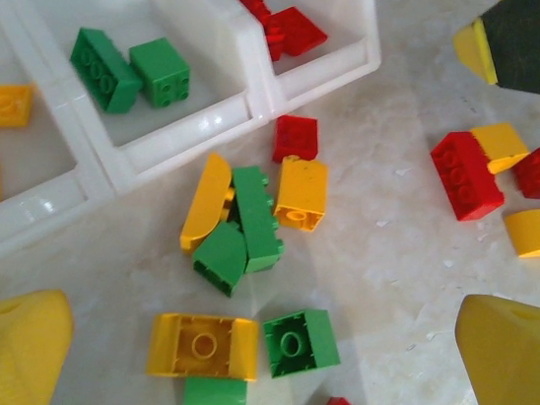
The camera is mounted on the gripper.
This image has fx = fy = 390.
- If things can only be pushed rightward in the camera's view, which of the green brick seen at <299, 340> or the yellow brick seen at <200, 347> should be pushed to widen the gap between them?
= the green brick
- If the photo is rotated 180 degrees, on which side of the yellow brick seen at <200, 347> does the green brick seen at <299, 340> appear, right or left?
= left
